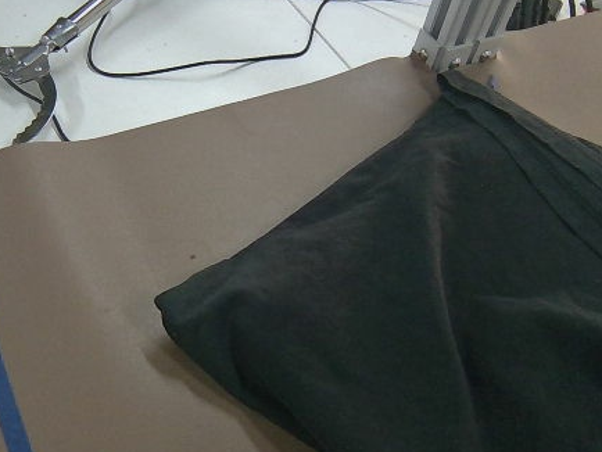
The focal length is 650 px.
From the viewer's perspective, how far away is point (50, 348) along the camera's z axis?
32.9cm

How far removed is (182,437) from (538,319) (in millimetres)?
215

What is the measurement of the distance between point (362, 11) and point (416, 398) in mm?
550

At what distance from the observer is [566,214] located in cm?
43.7

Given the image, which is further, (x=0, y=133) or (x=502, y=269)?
(x=0, y=133)

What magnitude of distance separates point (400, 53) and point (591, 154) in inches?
12.02

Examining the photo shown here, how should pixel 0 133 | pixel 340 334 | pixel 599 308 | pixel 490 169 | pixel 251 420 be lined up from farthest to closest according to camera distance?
1. pixel 0 133
2. pixel 490 169
3. pixel 599 308
4. pixel 340 334
5. pixel 251 420

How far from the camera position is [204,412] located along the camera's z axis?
1.047 ft

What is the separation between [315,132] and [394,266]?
0.131 meters

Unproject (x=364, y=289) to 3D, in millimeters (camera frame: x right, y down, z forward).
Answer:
(36, 36, 370)

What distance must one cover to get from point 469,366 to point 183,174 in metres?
0.213

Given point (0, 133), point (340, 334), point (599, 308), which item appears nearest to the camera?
point (340, 334)

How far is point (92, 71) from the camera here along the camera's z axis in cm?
63.3

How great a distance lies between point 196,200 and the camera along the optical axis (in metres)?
0.409

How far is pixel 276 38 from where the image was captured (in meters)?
0.714

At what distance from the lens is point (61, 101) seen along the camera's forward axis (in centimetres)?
60.0

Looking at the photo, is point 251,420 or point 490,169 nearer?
point 251,420

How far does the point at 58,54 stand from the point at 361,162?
368 millimetres

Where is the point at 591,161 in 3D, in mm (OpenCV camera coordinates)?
(205, -45, 468)

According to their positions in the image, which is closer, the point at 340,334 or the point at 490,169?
the point at 340,334

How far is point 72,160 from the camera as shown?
41.3 centimetres

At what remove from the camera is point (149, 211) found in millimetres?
398

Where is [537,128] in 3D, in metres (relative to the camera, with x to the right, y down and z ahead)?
(0.170, -0.070, 0.477)
